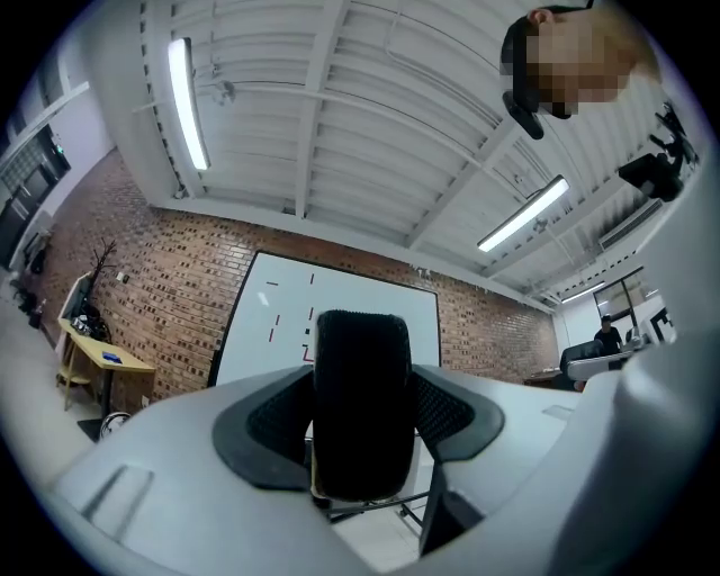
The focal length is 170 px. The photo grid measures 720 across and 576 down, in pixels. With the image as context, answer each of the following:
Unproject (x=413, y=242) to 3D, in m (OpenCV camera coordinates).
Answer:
(0.736, -0.607, 2.243)

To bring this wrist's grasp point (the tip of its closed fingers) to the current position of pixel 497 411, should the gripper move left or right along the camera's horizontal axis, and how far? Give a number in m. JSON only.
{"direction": "right", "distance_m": 0.057}

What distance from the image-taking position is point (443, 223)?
207.1cm

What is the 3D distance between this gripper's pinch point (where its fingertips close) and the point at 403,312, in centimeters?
94.5

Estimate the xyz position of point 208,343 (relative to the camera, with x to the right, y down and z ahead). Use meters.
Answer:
(-1.310, 0.498, 1.142)

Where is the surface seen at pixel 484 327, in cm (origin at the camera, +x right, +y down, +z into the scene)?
(188.0, 63.1, 219.9)

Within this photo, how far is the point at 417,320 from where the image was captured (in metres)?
1.024

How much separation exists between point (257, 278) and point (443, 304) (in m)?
2.119

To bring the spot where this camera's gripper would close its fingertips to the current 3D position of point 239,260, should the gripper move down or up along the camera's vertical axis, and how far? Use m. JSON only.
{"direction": "up", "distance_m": 0.320}

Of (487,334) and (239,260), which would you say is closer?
(239,260)

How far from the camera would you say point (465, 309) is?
7.243 feet

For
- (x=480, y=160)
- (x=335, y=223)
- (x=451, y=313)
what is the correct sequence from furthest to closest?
(x=335, y=223) → (x=451, y=313) → (x=480, y=160)

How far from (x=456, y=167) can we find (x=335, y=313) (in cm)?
205.1

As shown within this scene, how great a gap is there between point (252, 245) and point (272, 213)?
21.00 inches

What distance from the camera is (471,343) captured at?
78.70 inches

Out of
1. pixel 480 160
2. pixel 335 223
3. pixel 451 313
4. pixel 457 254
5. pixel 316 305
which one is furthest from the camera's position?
pixel 457 254

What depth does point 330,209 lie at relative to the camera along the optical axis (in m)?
2.087

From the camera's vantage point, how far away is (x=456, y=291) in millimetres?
2298

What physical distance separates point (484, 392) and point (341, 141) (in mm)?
1901

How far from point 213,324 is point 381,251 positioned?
6.564 ft

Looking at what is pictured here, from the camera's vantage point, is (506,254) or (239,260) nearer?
(239,260)

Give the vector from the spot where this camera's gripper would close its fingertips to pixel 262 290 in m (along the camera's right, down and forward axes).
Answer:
(-0.510, -0.030, 0.697)

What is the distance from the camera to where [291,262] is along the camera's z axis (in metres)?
0.920

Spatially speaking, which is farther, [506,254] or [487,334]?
[506,254]

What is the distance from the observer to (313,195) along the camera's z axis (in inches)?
74.43

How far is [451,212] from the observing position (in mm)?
1893

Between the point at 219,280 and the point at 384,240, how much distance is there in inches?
83.82
